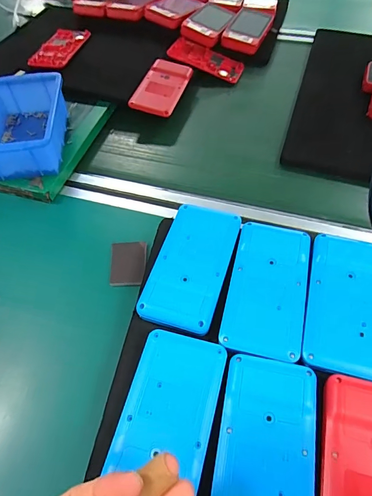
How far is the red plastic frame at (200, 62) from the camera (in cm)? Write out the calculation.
Edge pixels: (170, 45), (241, 75)
True size ≈ 12.4 cm
Size in pixels = √((241 - 170)² + (75 - 45)²) = 77 px
Focal length ≈ 350 px
Distance = focal length × true size / size in pixels = 350 × 12.4 / 77 = 56.4 cm
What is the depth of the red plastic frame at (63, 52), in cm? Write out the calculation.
Edge pixels: (28, 65), (90, 32)
True size ≈ 11.4 cm
Size in pixels = √((90 - 28)² + (65 - 32)²) = 70 px
Distance = focal length × true size / size in pixels = 350 × 11.4 / 70 = 57.0 cm
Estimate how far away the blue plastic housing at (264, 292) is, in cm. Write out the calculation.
Edge pixels: (282, 228), (257, 356)
True size ≈ 10.8 cm
Size in pixels = √((282 - 257)² + (356 - 228)²) = 130 px
Distance = focal length × true size / size in pixels = 350 × 10.8 / 130 = 29.1 cm
